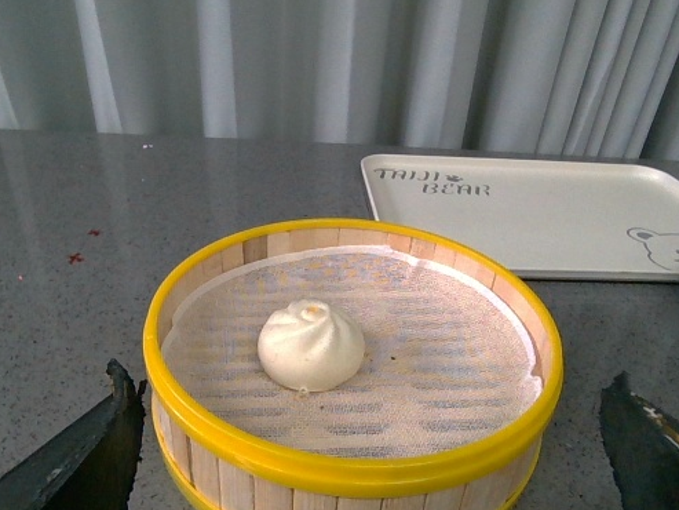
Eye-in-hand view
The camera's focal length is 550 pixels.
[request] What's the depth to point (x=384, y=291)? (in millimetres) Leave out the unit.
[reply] 381
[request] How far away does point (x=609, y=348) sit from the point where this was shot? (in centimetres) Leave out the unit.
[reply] 39.7
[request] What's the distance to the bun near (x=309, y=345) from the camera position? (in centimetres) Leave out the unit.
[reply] 28.4
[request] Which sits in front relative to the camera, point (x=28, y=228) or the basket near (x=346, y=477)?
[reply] basket near (x=346, y=477)
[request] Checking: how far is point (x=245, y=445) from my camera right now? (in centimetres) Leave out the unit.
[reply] 20.9
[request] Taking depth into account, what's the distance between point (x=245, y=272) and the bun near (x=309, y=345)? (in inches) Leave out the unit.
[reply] 4.1
